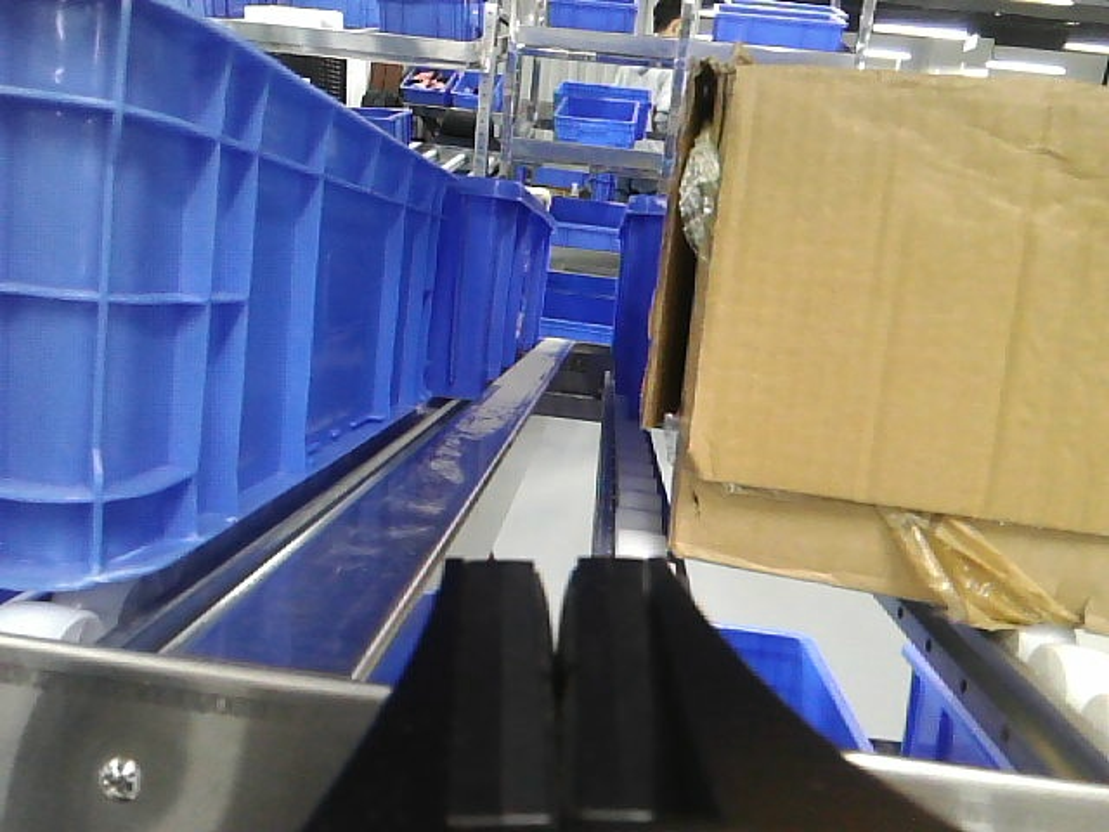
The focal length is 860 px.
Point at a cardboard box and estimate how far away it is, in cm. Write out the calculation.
Location: (901, 295)
Edges: (874, 591), (884, 71)
Span in pixels = sqrt((884 - 874)**2 + (591 - 71)**2) = 520 px
Physical span ~ 19.4 cm
Depth = focal length * physical span / span in pixels = 860 * 19.4 / 520 = 32.1 cm
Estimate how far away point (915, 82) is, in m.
0.30
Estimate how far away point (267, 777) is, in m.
0.20
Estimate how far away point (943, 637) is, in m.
0.34
